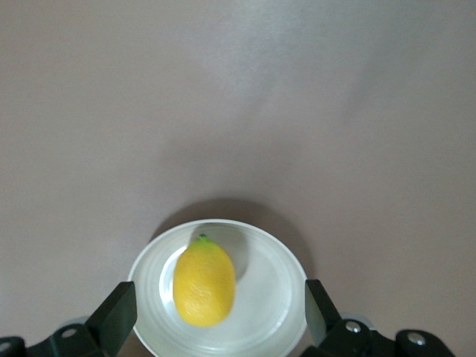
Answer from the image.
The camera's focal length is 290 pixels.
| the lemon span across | 60 mm |
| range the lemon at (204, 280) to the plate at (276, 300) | 102 mm |
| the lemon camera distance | 265 mm |
